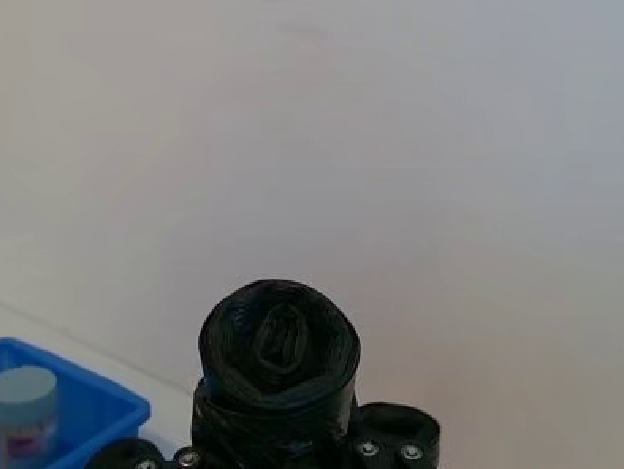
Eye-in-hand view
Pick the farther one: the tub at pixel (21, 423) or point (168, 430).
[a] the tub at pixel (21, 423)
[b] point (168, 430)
b

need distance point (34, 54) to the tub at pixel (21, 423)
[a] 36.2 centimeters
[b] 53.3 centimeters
a

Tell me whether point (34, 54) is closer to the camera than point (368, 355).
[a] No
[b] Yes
a

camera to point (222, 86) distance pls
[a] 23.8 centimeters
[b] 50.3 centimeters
b

